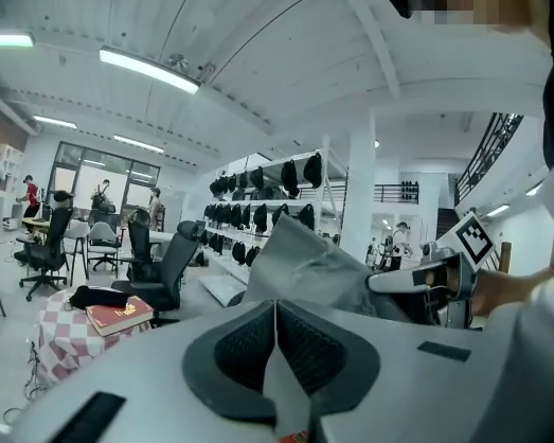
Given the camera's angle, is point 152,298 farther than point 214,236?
No

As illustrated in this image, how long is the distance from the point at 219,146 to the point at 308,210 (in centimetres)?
340.6

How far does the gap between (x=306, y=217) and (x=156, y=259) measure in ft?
6.888

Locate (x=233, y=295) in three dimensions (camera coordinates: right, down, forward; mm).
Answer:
(-605, 1036, 2072)

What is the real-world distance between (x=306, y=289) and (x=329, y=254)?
56mm

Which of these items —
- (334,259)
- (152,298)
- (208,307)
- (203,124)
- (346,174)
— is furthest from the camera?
(203,124)

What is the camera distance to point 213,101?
1766 mm

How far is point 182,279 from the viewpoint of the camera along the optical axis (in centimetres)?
236.3

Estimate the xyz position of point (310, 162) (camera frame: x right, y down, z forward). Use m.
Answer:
(0.270, -0.468, 1.218)

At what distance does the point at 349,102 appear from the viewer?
1.616 metres

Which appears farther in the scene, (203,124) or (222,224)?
(203,124)

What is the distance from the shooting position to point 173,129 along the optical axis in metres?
2.818

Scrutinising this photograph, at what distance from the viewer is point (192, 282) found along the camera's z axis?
2507 millimetres

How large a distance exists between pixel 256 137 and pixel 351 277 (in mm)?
3123

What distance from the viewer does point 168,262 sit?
1300 mm

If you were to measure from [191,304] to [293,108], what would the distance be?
3107 millimetres

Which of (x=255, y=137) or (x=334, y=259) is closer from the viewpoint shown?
(x=334, y=259)

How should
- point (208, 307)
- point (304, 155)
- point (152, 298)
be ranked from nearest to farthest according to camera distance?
point (152, 298) → point (304, 155) → point (208, 307)

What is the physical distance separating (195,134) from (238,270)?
3113 mm

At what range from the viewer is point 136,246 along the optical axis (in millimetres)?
1302

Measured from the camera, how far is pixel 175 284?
3.731 ft

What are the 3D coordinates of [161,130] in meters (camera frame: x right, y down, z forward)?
(-2.528, -2.019, 2.774)

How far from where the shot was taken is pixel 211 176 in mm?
4733
